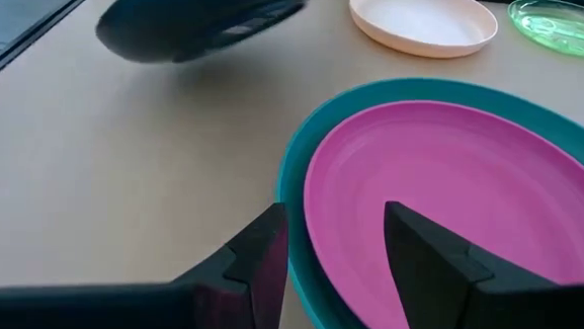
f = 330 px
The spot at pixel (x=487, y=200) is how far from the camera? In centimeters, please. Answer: 22.5 centimeters
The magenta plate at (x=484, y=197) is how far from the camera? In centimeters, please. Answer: 22.6 centimeters
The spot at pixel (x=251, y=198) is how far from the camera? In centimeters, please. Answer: 22.9 centimeters
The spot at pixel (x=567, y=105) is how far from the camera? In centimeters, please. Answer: 32.7 centimeters
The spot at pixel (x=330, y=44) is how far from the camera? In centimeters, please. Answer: 38.2 centimeters
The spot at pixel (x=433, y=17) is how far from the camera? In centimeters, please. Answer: 44.2 centimeters
